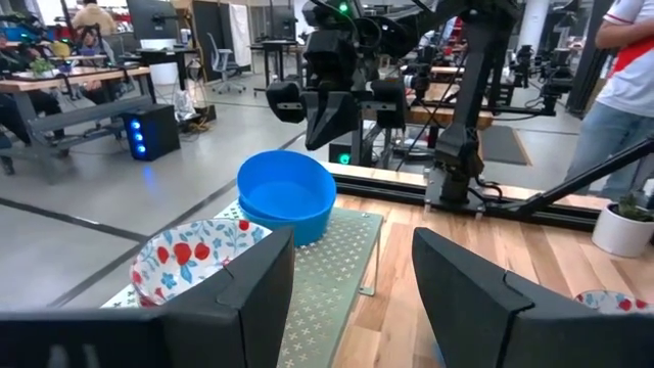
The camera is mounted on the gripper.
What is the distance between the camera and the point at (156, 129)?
About 137.1 in from the camera.
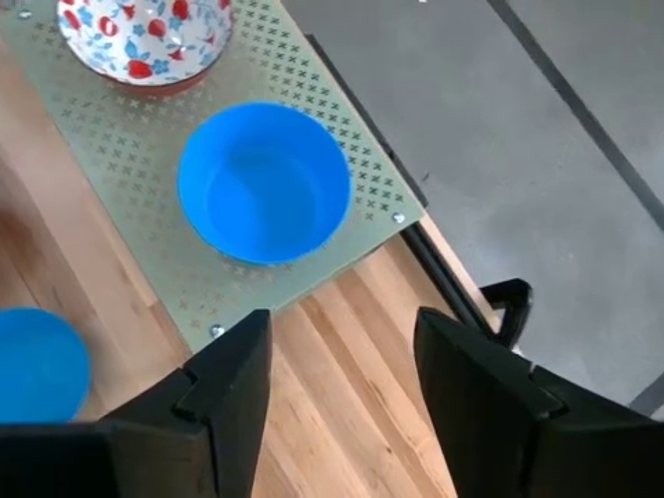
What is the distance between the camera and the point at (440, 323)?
About 3.7 in from the camera.
